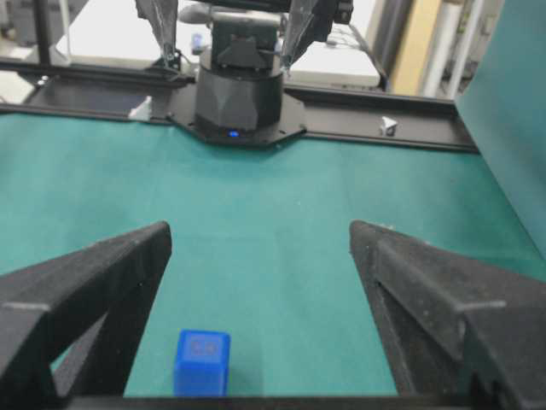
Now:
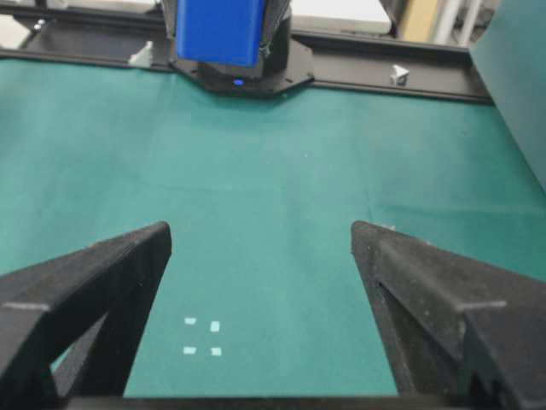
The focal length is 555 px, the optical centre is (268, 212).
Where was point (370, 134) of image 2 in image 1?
[361, 182]
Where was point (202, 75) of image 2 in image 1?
[199, 127]
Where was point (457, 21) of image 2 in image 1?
[445, 74]
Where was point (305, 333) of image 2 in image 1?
[300, 376]
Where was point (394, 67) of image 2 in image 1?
[383, 118]
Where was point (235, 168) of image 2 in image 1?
[231, 216]
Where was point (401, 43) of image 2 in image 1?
[388, 95]
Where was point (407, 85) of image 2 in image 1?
[395, 136]
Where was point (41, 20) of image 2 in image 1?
[44, 77]
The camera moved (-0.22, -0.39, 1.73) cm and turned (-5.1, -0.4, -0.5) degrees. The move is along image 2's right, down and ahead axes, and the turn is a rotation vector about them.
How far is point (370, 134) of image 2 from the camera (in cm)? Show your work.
Same point in image 1: (361, 182)
Lens distortion: small
With the camera's turn undone = (361, 182) rotated by (5.1, 0.4, 0.5) degrees = (366, 133)
Shift in x = 366 - 370 = -4 px, too small to triangulate
Depth by eye ≈ 67.1 cm
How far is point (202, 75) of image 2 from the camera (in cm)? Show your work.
Same point in image 1: (199, 127)
Lens distortion: small
With the camera's turn undone = (199, 127) rotated by (5.1, 0.4, 0.5) degrees = (203, 75)
Shift in x = 203 - 202 = 1 px, too small to triangulate
Depth by eye ≈ 69.3 cm
